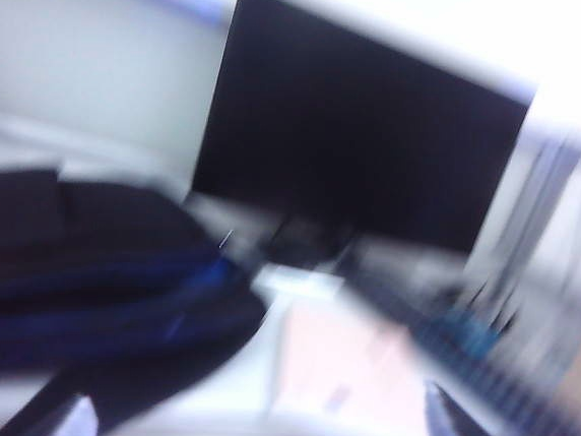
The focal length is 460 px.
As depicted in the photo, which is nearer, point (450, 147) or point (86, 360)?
point (86, 360)

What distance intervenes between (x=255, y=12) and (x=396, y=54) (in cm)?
22.7

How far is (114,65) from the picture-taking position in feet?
2.393

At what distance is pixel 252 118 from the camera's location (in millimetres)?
700

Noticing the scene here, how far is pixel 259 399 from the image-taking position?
439 mm

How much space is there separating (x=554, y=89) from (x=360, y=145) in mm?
505

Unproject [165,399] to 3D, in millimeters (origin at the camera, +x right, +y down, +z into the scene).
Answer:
(-105, 152, 390)

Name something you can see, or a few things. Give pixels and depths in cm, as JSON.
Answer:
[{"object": "book", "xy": [343, 367], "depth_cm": 51.3}]

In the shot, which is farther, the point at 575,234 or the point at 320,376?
the point at 575,234

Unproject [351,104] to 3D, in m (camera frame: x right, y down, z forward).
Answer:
(0.097, -0.180, 0.726)

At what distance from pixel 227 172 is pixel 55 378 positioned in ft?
1.387

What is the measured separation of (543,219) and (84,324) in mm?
940

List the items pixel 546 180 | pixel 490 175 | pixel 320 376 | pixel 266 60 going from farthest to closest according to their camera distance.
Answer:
pixel 546 180
pixel 490 175
pixel 266 60
pixel 320 376

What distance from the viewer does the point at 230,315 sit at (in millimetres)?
435

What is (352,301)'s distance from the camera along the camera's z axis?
744 mm

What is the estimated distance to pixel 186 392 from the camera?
413mm

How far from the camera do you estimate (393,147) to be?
0.765m

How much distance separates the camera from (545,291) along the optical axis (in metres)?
0.942
